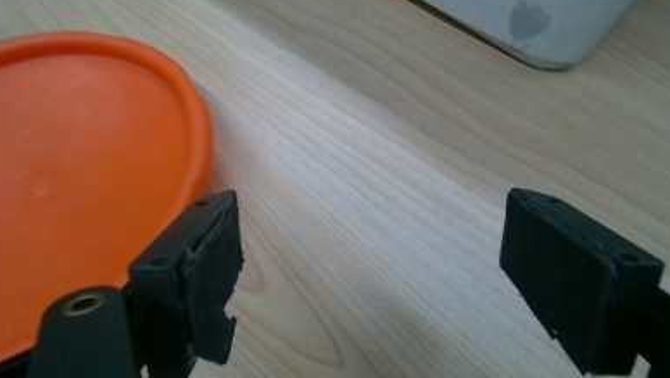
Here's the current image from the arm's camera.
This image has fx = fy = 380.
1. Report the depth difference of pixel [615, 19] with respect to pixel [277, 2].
about -0.054 m
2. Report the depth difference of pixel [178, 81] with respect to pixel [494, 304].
about 0.021 m
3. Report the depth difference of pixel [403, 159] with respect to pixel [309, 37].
about -0.038 m
